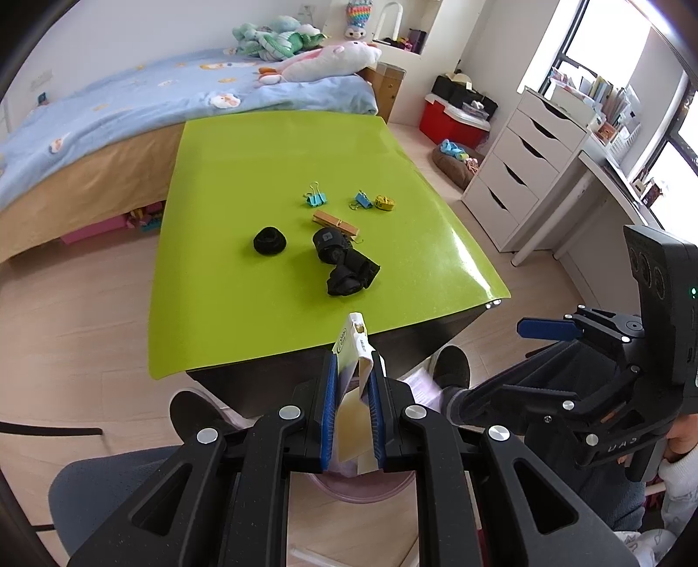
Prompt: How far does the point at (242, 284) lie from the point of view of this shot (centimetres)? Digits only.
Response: 26.3

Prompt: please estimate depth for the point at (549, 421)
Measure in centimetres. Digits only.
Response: 10.4

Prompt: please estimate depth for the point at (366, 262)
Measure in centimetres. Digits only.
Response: 26.7

